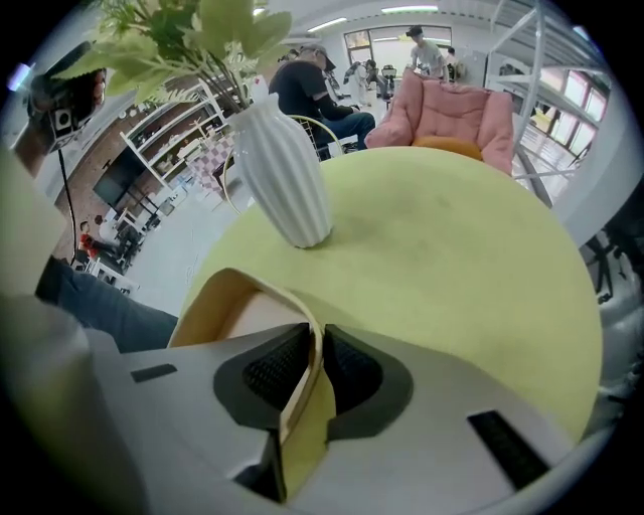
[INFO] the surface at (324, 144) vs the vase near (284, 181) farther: The surface at (324, 144)
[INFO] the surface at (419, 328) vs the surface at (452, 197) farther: The surface at (452, 197)
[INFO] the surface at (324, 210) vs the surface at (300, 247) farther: The surface at (300, 247)
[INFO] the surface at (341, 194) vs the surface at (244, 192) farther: The surface at (244, 192)
